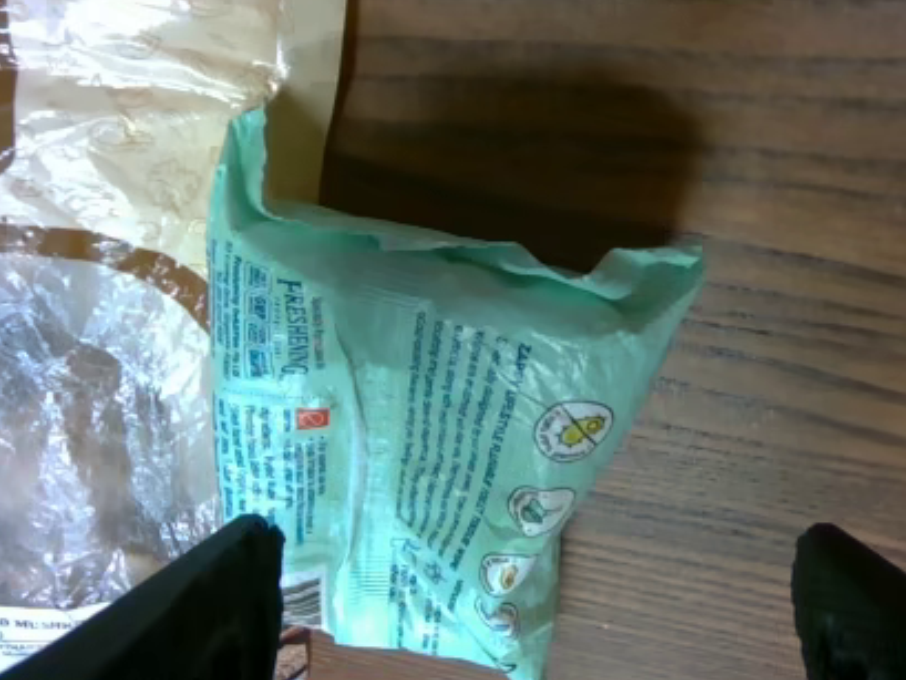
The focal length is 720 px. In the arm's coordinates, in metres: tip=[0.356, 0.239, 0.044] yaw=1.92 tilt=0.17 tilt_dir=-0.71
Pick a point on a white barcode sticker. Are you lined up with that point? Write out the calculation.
White barcode sticker: pixel (1, 632)
Going straight down, the gripper lands at: (568, 479)
Error right in the image ≈ -0.130 m
Error up in the image ≈ -0.070 m
Image right, in the arm's axes = (cos(yaw), sin(yaw)) = (cos(1.92), sin(1.92)) = (-0.342, 0.940)
Image up, in the arm's axes = (-sin(yaw), cos(yaw)) = (-0.940, -0.342)
Move = error right · image right + error up · image up = -0.130 · (-0.342, 0.940) + (-0.070) · (-0.940, -0.342) = (0.110, -0.098) m
Target = tip + move = (0.356, 0.239) + (0.110, -0.098) = (0.466, 0.141) m
Distance to move = √(0.110² + (-0.098)²) = 0.147 m
Lined up (within 0.02 m)? 0.147 ≥ 0.02, so no
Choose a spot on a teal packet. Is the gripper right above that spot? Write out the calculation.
Teal packet: pixel (435, 366)
Going straight down, the gripper lands at: (568, 479)
Error right in the image ≈ -0.019 m
Error up in the image ≈ 0.018 m
Image right, in the arm's axes = (cos(yaw), sin(yaw)) = (cos(1.92), sin(1.92)) = (-0.342, 0.940)
Image up, in the arm's axes = (-sin(yaw), cos(yaw)) = (-0.940, -0.342)
Move = error right · image right + error up · image up = -0.019 · (-0.342, 0.940) + 0.018 · (-0.940, -0.342) = (-0.010, -0.024) m
Target = tip + move = (0.356, 0.239) + (-0.010, -0.024) = (0.346, 0.215) m
Distance to move = √((-0.010)² + (-0.024)²) = 0.026 m
Lined up (within 0.02 m)? 0.026 ≥ 0.02, so no
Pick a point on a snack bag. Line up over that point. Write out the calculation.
Snack bag: pixel (76, 23)
Going straight down, the gripper lands at: (568, 479)
Error right in the image ≈ -0.075 m
Error up in the image ≈ 0.060 m
Image right, in the arm's axes = (cos(yaw), sin(yaw)) = (cos(1.92), sin(1.92)) = (-0.342, 0.940)
Image up, in the arm's axes = (-sin(yaw), cos(yaw)) = (-0.940, -0.342)
Move = error right · image right + error up · image up = -0.075 · (-0.342, 0.940) + 0.060 · (-0.940, -0.342) = (-0.031, -0.091) m
Target = tip + move = (0.356, 0.239) + (-0.031, -0.091) = (0.325, 0.148) m
Distance to move = √((-0.031)² + (-0.091)²) = 0.096 m
Lined up before moving (within 0.02 m)? 0.096 ≥ 0.02, so no
